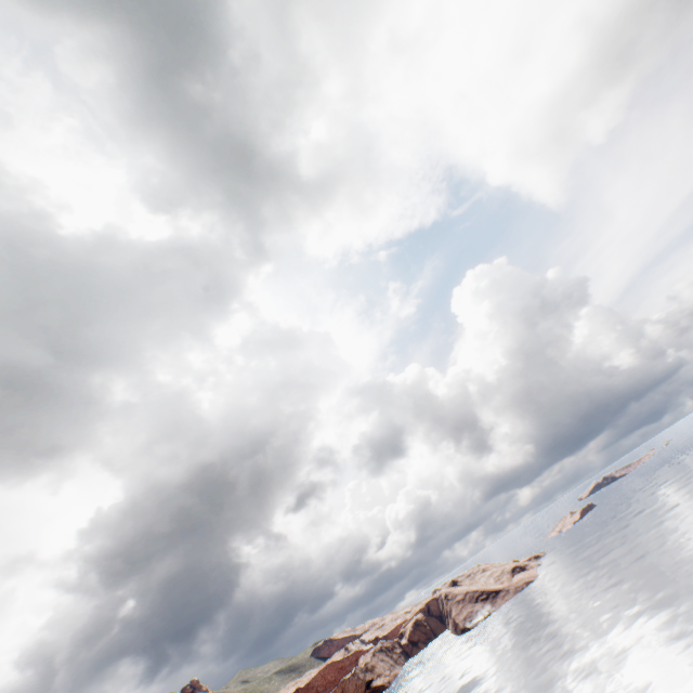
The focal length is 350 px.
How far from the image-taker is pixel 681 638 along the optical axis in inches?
1483

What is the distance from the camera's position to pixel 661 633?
4075cm

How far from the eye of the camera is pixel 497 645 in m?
72.8

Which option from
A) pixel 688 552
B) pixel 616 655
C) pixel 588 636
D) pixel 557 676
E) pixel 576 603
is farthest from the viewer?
pixel 576 603

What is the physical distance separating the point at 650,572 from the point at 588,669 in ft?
84.9

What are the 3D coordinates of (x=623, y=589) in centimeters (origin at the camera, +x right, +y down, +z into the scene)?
(4703, 4133, 5891)

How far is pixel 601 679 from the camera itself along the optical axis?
39.9m

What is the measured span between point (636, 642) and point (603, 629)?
9.70 metres

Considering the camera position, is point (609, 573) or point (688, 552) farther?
point (609, 573)

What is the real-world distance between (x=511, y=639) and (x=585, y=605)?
59.3 ft

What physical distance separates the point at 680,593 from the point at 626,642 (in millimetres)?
10478

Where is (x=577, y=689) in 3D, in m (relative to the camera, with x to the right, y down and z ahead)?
(27.40, 40.61, 41.06)

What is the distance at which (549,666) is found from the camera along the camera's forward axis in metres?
50.5

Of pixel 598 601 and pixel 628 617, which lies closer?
pixel 628 617

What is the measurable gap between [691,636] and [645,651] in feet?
17.4

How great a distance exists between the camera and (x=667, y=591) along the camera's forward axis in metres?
48.8

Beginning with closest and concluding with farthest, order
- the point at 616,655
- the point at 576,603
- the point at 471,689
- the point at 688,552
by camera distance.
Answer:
the point at 616,655 < the point at 688,552 < the point at 471,689 < the point at 576,603

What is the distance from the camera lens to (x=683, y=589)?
46625mm

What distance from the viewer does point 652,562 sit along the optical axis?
61.7 metres

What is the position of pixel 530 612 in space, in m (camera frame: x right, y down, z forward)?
(42.28, 61.23, 79.81)

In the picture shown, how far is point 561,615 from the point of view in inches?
2579

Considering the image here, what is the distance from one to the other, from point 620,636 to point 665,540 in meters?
33.5

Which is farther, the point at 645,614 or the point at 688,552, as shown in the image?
the point at 688,552
